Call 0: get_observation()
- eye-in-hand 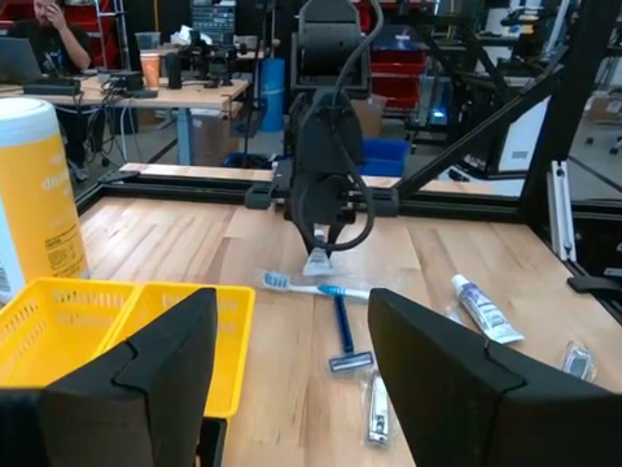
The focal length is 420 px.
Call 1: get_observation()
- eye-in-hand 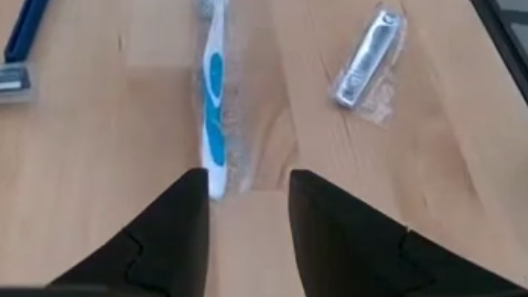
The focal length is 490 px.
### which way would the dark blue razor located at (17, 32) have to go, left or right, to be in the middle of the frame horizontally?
Right.

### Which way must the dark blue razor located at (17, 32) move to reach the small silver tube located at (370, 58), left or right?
Right.

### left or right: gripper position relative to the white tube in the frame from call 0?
Left.

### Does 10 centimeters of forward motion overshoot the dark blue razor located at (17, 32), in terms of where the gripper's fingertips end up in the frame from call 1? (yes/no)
No.

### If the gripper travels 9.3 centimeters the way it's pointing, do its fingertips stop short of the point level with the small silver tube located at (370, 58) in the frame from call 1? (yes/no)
Yes.

